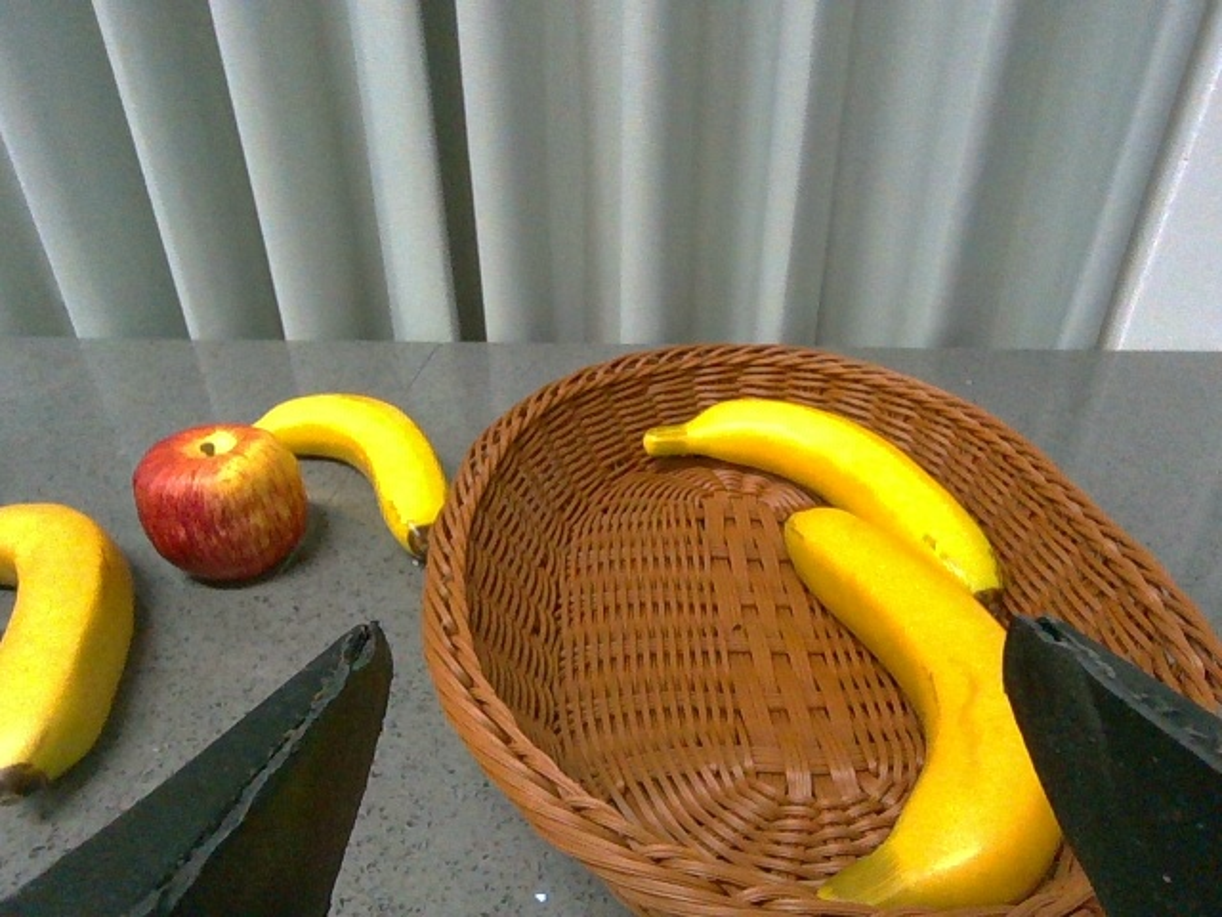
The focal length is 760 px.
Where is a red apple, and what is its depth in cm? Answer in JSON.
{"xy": [218, 488], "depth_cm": 33.1}
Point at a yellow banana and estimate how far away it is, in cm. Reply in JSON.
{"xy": [804, 444], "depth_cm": 38.9}
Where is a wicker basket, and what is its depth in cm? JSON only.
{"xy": [638, 667], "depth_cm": 29.9}
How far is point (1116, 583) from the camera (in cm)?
26.9
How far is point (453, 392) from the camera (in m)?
0.553
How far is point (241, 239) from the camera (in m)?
0.640
